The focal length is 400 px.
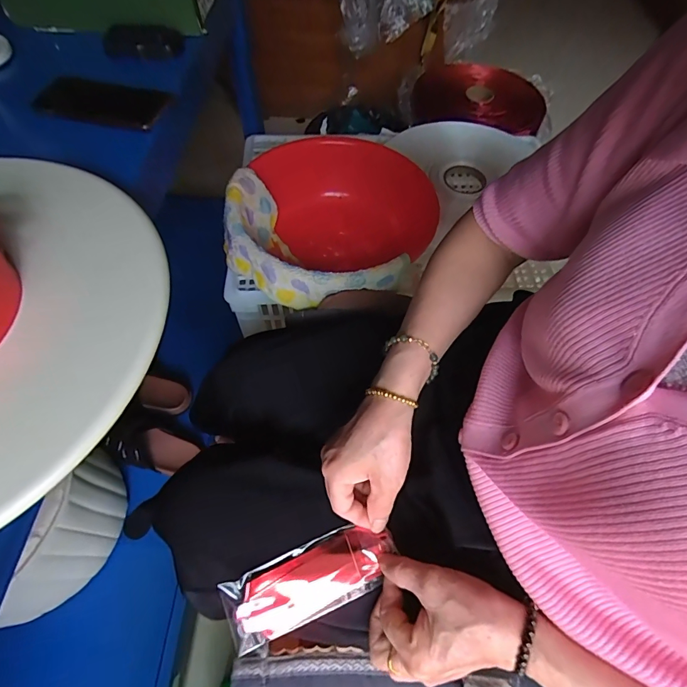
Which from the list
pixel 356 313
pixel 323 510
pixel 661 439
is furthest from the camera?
pixel 356 313

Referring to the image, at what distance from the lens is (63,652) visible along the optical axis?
66.4 cm

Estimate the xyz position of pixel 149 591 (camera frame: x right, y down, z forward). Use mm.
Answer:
(-367, 469, 756)

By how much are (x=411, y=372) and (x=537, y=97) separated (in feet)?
3.850

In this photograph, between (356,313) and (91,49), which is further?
(91,49)

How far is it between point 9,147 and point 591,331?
982mm

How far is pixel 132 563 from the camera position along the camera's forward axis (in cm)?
74.4

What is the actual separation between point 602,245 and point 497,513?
0.640ft

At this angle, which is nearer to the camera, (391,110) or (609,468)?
(609,468)

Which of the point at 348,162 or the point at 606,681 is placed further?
the point at 348,162

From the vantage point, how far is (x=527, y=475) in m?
0.251

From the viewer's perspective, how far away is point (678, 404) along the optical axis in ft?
0.564

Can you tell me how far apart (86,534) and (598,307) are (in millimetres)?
766

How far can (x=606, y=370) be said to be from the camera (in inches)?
7.92

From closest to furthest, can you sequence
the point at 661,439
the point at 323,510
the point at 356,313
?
1. the point at 661,439
2. the point at 323,510
3. the point at 356,313

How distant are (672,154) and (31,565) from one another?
0.803m

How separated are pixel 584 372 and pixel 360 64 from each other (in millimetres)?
1267

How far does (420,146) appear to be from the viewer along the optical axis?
84.7cm

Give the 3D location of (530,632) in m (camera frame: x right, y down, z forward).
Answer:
(0.120, 0.185, 0.255)

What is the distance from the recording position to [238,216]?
614mm

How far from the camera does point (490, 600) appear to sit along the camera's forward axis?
0.887 feet

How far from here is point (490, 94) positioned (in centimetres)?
108.7

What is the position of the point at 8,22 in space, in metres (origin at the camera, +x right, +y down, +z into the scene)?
(-0.548, -0.525, 0.654)
